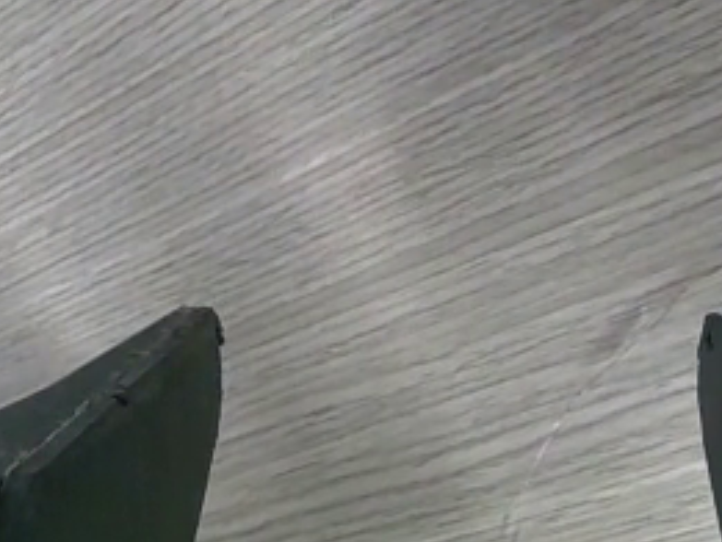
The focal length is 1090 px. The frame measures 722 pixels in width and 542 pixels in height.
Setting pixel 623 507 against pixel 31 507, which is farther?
pixel 623 507

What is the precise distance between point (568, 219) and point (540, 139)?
16 millimetres

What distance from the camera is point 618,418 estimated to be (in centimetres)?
21.2

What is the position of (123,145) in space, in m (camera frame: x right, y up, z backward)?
(-0.049, 0.027, -0.232)

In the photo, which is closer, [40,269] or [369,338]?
[369,338]

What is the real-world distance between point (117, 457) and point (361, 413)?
0.414 feet

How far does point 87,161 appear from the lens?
0.780ft

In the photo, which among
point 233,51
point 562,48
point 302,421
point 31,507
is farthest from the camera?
point 302,421

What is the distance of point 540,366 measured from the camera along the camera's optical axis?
21.4 cm

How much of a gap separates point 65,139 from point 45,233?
0.079ft

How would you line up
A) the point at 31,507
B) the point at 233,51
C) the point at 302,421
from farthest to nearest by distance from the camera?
1. the point at 302,421
2. the point at 233,51
3. the point at 31,507

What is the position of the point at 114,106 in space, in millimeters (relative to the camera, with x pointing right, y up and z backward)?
(-51, 34, -230)

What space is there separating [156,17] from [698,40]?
0.11 metres

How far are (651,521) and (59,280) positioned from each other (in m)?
0.14

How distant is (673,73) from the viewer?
181 millimetres

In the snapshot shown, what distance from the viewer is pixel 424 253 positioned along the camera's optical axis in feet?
0.70

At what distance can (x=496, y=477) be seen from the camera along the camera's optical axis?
228mm

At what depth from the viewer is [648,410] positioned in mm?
208

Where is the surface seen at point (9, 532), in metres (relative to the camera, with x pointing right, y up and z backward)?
(-0.027, -0.020, -0.088)

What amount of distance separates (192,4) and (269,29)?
0.056 feet

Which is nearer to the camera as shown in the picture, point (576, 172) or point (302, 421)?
point (576, 172)

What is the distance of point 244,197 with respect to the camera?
0.23 meters

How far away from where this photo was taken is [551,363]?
212 mm
